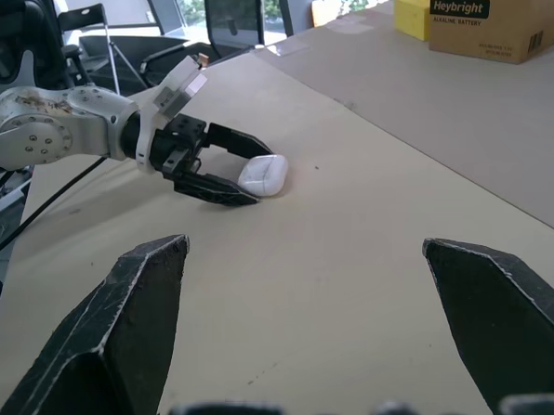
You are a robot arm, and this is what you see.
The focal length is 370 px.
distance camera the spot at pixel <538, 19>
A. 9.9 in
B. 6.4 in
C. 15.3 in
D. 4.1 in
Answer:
C
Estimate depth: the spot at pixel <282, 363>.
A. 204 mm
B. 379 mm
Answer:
A
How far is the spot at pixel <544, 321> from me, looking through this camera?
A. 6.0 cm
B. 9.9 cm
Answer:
A
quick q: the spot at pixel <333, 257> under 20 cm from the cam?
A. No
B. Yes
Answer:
A
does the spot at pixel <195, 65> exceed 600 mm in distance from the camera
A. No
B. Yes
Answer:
A
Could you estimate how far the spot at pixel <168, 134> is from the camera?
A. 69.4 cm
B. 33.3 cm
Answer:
B
